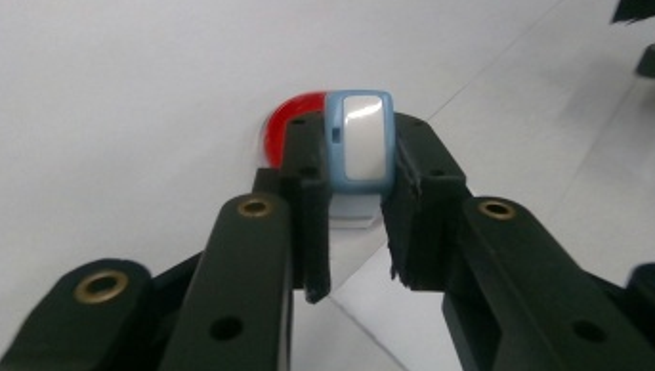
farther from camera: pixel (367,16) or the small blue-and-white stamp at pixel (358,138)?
pixel (367,16)

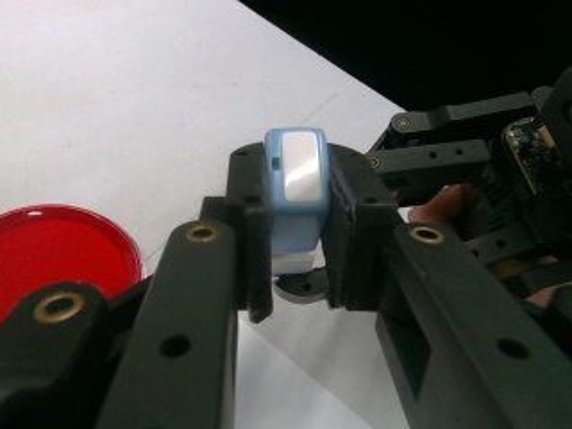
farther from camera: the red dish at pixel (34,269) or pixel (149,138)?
pixel (149,138)

